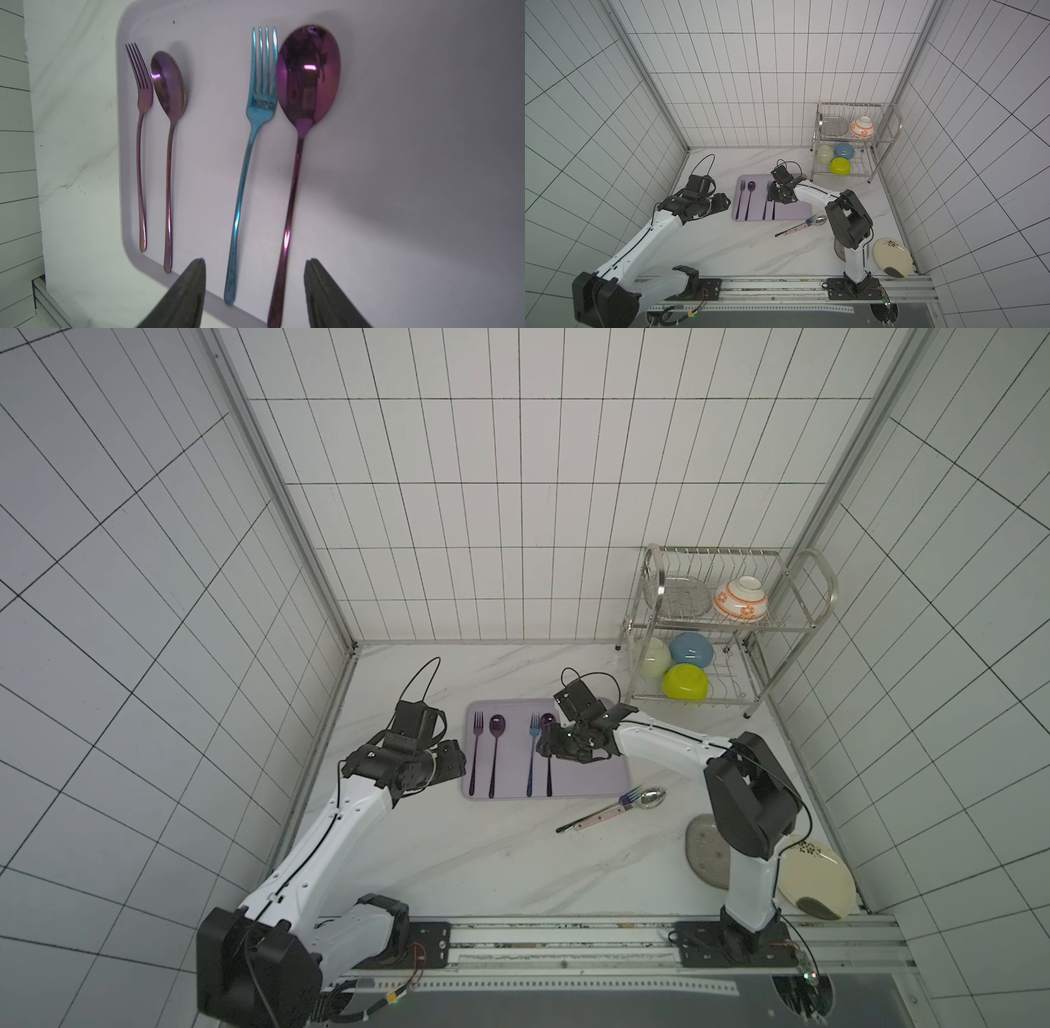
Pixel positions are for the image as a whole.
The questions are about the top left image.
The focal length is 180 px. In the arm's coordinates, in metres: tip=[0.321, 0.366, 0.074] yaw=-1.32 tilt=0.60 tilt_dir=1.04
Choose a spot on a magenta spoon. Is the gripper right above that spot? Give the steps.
Magenta spoon: at (308, 76)
Spot straight below the gripper: (287, 232)
Error right in the picture ≈ 0.019 m
Error up in the picture ≈ 0.097 m
Picture right, in the arm's axes = (cos(yaw), sin(yaw)) = (cos(-1.32), sin(-1.32)) = (0.248, -0.969)
Picture up, in the arm's axes = (-sin(yaw), cos(yaw)) = (0.969, 0.248)
Move = error right × picture right + error up × picture up = 0.019 × (0.248, -0.969) + 0.097 × (0.969, 0.248) = (0.099, 0.006) m
New position = tip + move = (0.321, 0.366) + (0.099, 0.006) = (0.420, 0.372) m
Length of the move = √(0.099² + 0.006²) = 0.099 m
Lined up (within 0.02 m)? 0.099 ≥ 0.02, so no
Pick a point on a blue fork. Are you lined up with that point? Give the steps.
Blue fork: at (247, 158)
Spot straight below the gripper: (287, 232)
Error right in the picture ≈ -0.033 m
Error up in the picture ≈ 0.052 m
Picture right, in the arm's axes = (cos(yaw), sin(yaw)) = (cos(-1.32), sin(-1.32)) = (0.248, -0.969)
Picture up, in the arm's axes = (-sin(yaw), cos(yaw)) = (0.969, 0.248)
Move = error right × picture right + error up × picture up = -0.033 × (0.248, -0.969) + 0.052 × (0.969, 0.248) = (0.042, 0.045) m
New position = tip + move = (0.321, 0.366) + (0.042, 0.045) = (0.363, 0.411) m
Length of the move = √(0.042² + 0.045²) = 0.062 m
Lined up (within 0.02 m)? 0.062 ≥ 0.02, so no
